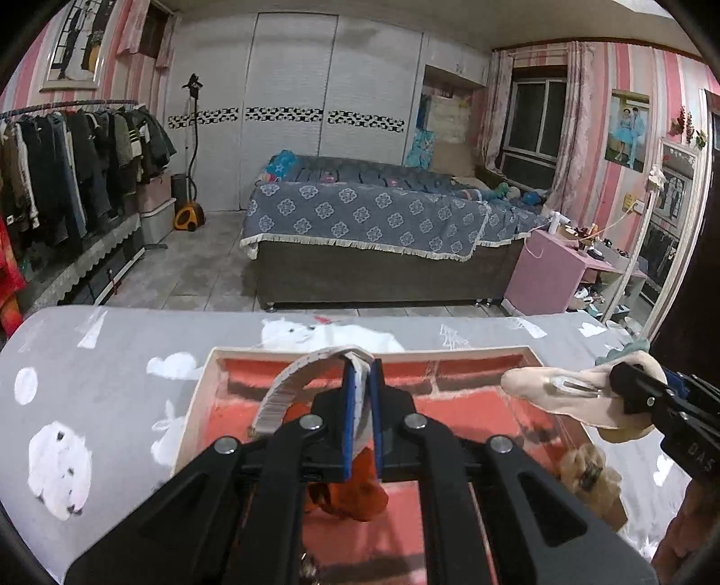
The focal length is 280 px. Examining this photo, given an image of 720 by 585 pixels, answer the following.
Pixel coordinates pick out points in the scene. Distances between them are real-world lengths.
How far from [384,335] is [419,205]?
1.17 m

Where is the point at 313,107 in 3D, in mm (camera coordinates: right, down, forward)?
(-523, -2113, 2561)

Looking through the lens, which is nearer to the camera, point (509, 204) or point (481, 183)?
point (509, 204)

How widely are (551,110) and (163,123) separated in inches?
170.65

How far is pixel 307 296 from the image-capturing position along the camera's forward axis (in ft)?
5.09

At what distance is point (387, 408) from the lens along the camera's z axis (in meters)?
0.09

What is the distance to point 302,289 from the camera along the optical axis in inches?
59.55

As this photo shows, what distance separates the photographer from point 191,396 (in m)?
0.21

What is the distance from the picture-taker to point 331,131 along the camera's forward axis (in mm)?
2763

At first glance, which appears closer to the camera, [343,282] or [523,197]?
[343,282]

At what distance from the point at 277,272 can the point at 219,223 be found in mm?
1779

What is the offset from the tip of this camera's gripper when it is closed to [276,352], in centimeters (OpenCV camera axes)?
(-7.4, 1.6, 10.5)

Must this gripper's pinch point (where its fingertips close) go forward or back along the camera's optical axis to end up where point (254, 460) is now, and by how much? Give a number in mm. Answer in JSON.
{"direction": "back", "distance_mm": 68}

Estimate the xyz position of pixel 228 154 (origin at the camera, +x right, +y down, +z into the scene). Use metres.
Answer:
(-1.509, -1.621, 2.620)

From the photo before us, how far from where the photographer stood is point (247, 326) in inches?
11.75

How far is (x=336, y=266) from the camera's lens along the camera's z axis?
4.788 ft

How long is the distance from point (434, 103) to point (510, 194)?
1540 millimetres

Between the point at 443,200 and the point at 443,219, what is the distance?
0.10m

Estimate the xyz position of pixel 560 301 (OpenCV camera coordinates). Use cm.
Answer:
(119.8, 3.4, 134.7)

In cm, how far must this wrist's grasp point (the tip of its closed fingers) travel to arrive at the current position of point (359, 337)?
17.9

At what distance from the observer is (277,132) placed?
2635mm

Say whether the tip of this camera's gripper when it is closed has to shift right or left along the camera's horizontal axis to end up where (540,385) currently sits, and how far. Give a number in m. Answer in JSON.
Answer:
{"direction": "right", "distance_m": 0.110}

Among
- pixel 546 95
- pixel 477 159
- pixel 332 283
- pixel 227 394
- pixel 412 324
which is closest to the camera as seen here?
pixel 227 394

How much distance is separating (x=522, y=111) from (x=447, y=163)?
4.118ft

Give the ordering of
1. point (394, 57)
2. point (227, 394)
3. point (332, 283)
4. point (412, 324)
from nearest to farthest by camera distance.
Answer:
point (227, 394) < point (412, 324) < point (332, 283) < point (394, 57)

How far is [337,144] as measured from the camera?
2.86 metres
